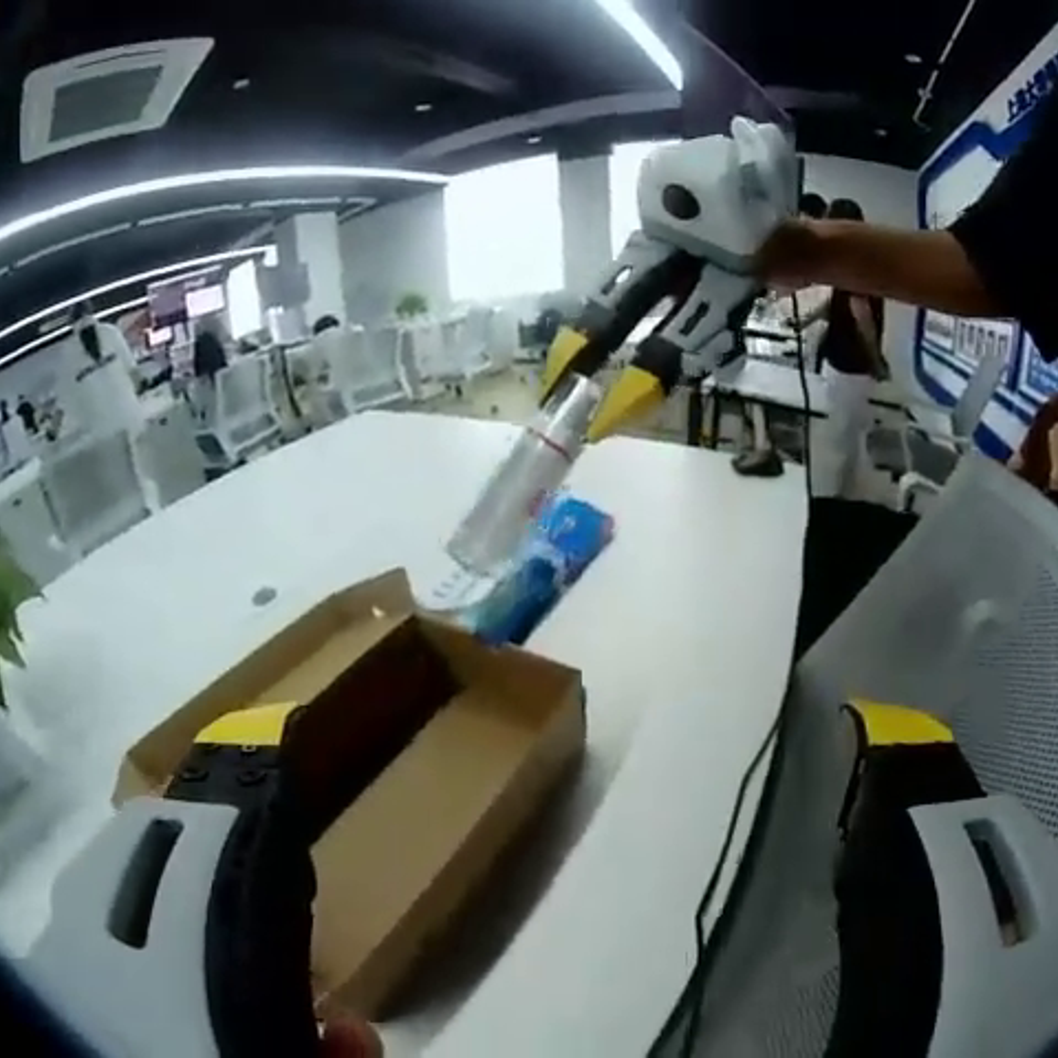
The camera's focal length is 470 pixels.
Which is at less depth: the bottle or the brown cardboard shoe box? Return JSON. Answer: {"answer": "bottle"}
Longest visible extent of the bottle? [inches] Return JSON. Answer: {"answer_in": 4.7}
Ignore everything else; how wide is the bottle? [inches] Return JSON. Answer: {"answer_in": 1.2}
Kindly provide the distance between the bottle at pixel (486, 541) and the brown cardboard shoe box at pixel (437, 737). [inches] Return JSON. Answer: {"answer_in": 8.3}
